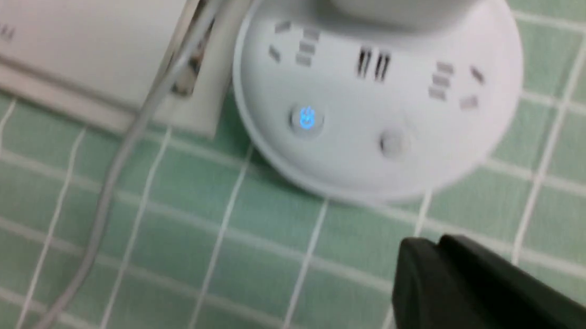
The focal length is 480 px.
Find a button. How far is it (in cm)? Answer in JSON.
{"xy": [308, 116], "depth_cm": 22.6}
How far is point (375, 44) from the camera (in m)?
0.224
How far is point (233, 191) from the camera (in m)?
0.260
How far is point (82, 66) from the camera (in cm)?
23.5
